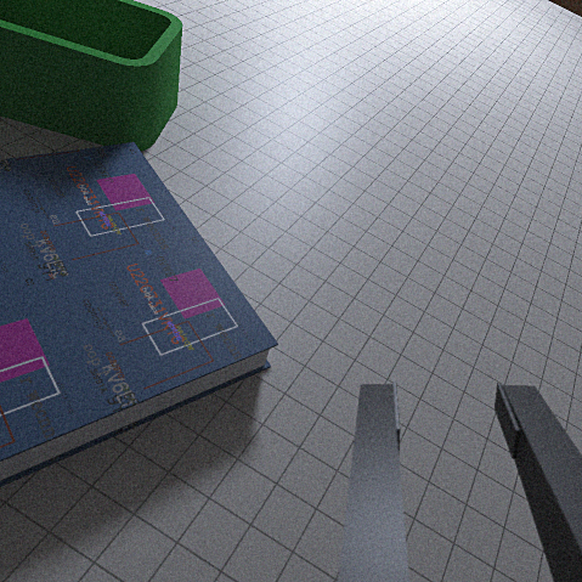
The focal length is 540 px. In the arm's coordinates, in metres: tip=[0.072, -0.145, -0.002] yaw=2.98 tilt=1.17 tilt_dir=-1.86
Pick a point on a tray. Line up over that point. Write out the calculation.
Tray: pixel (77, 73)
Spot straight below the gripper: (329, 542)
Error right in the picture ≈ -0.132 m
Error up in the picture ≈ 0.169 m
Picture right, in the arm's axes = (cos(yaw), sin(yaw)) = (cos(2.98), sin(2.98)) = (-0.987, 0.161)
Picture up, in the arm's axes = (-sin(yaw), cos(yaw)) = (-0.161, -0.987)
Move = error right × picture right + error up × picture up = -0.132 × (-0.987, 0.161) + 0.169 × (-0.161, -0.987) = (0.103, -0.188) m
Goal = tip + move = (0.072, -0.145) + (0.103, -0.188) = (0.175, -0.333) m
Length of the move = √(0.103² + (-0.188)²) = 0.214 m
Lined up already (within 0.02 m)? 0.214 ≥ 0.02, so no
